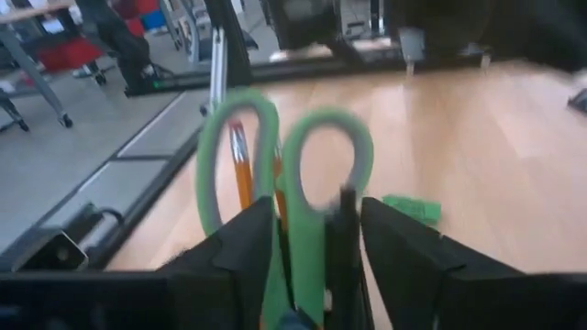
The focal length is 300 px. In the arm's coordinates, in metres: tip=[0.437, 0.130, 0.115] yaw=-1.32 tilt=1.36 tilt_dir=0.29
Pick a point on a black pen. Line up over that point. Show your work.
Black pen: at (346, 229)
Where the gripper would land: (326, 230)
Error right in the picture ≈ 0.008 m
Error up in the picture ≈ -0.002 m
Picture right, in the arm's axes = (cos(yaw), sin(yaw)) = (cos(-1.32), sin(-1.32)) = (0.248, -0.969)
Picture up, in the arm's axes = (-sin(yaw), cos(yaw)) = (0.969, 0.248)
Move = error right * picture right + error up * picture up = 0.008 * (0.248, -0.969) + (-0.002) * (0.969, 0.248) = (0.000, -0.008) m
Goal = tip + move = (0.437, 0.130) + (0.000, -0.008) = (0.437, 0.122) m
Distance to move = sqrt(0.000^2 + (-0.008)^2) = 0.008 m
Already lined up (within 0.02 m)? 0.008 < 0.02, so yes
